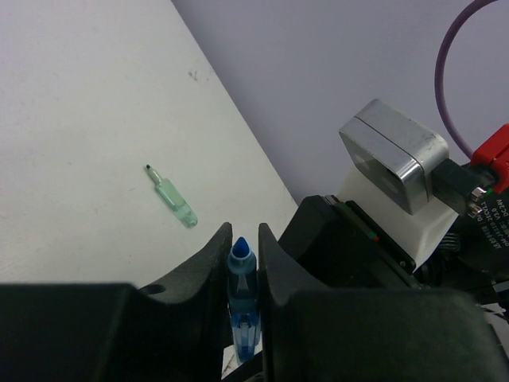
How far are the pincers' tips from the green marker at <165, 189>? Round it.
Around 34 centimetres.

